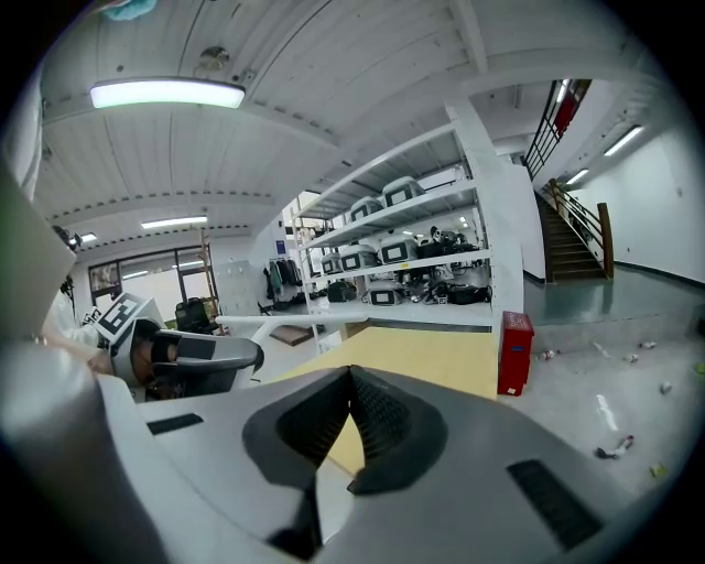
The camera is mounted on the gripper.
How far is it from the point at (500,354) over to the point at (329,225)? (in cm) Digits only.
246.9
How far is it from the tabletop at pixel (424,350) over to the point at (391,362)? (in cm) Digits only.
12.6
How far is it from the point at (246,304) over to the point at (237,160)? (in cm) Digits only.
348.9
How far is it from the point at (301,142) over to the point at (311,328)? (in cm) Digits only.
295.0
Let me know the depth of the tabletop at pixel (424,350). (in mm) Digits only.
526
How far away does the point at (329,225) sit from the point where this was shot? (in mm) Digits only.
2400
